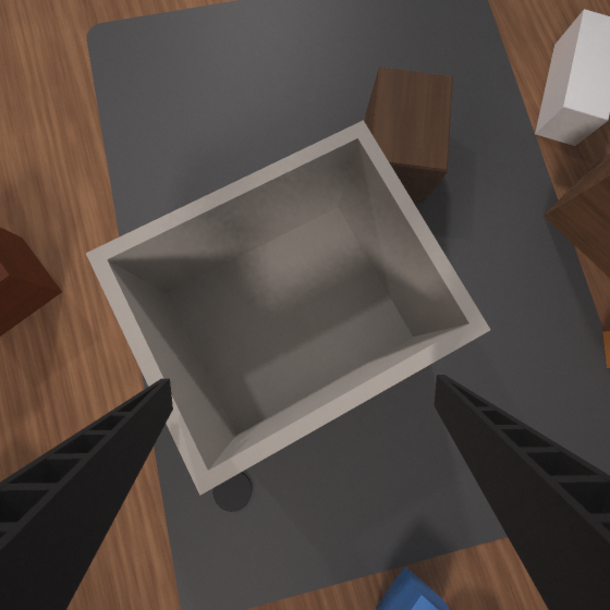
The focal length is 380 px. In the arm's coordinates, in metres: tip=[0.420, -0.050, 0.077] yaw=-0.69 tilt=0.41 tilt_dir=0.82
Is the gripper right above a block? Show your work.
Block: pixel (412, 125)
Spot straight below the gripper: (299, 382)
Error right in the picture ≈ 0.064 m
Error up in the picture ≈ 0.145 m
Picture right, in the arm's axes = (cos(yaw), sin(yaw)) = (cos(-0.69), sin(-0.69)) = (0.771, -0.637)
Picture up, in the arm's axes = (-sin(yaw), cos(yaw)) = (0.637, 0.771)
Move = error right · picture right + error up · picture up = 0.064 · (0.771, -0.637) + 0.145 · (0.637, 0.771) = (0.142, 0.071) m
Goal = tip + move = (0.420, -0.050) + (0.142, 0.071) = (0.562, 0.021) m
Distance to move = √(0.142² + 0.071²) = 0.159 m
Lined up (within 0.02 m)? 0.159 ≥ 0.02, so no
